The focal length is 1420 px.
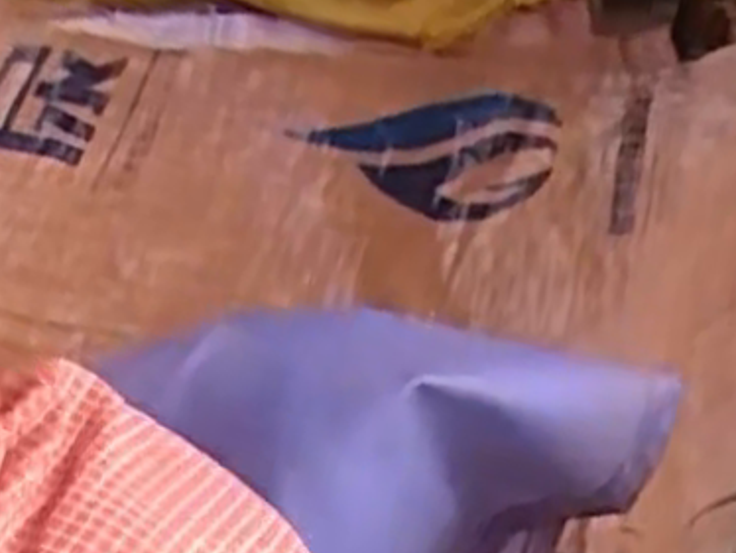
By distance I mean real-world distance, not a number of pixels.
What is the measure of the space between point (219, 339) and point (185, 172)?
25.44 inches

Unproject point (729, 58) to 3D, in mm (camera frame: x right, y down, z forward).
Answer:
(256, -156, 1019)

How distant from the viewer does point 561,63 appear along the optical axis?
1103 millimetres

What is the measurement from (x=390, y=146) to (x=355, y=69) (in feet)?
0.272

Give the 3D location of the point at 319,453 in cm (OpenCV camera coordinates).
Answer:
(-1.4, 5.1, 41.3)

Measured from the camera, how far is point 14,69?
3.699 feet

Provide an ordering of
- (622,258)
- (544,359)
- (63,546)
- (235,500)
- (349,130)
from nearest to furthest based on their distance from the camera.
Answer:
(63,546)
(235,500)
(544,359)
(622,258)
(349,130)

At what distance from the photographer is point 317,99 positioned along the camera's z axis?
1.098 metres

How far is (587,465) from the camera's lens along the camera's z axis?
1.548ft

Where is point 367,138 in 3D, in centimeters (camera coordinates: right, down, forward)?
(-0.1, -10.4, 107.2)

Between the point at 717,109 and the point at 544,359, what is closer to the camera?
the point at 544,359

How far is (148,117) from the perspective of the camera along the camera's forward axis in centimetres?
110.2

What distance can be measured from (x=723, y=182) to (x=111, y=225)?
43.3 centimetres

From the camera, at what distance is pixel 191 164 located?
1067 mm

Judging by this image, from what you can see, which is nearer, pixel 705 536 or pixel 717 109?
pixel 705 536

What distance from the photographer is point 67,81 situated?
1120 mm

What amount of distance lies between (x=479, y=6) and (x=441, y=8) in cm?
3.4

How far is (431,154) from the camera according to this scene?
1053mm

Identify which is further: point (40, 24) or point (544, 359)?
point (40, 24)

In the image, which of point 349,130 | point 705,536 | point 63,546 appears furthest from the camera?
point 349,130

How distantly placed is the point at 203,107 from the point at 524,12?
27.3cm

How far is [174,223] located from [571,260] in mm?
287

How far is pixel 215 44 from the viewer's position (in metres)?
1.156
